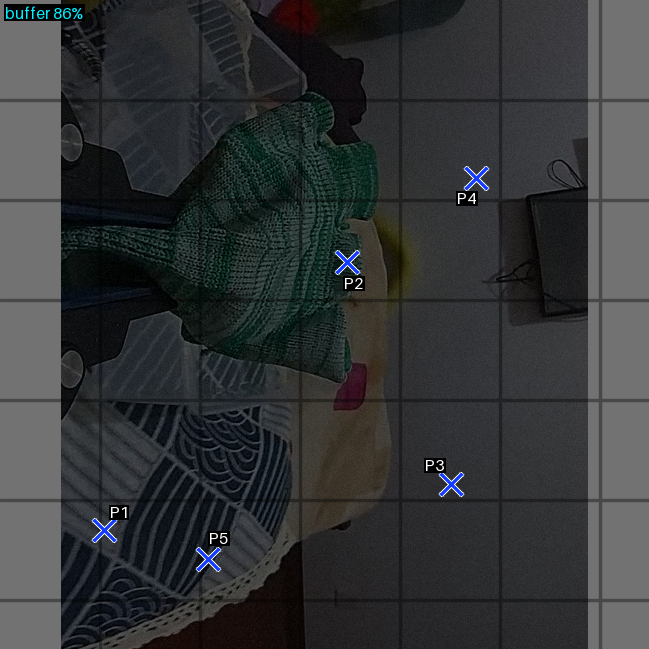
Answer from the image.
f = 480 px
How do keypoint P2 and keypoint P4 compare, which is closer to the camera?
Keypoint P2
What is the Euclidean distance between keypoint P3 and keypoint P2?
About 61.8in
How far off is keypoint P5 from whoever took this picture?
About 10.5in
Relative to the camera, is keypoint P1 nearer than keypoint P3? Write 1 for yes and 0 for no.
1
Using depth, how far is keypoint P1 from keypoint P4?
About 62.4in
